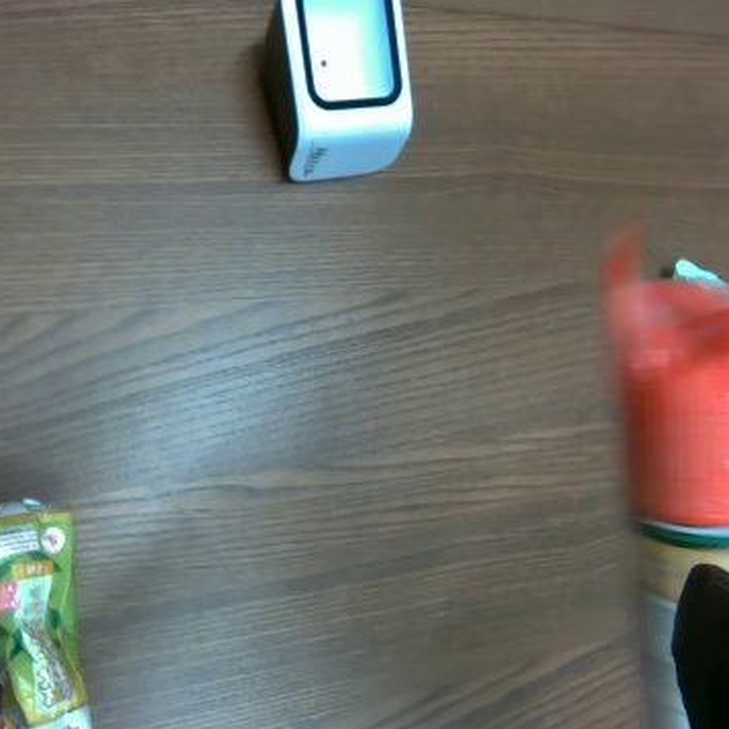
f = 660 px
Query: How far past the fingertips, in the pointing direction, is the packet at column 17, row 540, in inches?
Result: 8.1 in.
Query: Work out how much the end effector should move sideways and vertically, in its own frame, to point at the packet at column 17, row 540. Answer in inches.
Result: 6.3 in left; 6.6 in down.
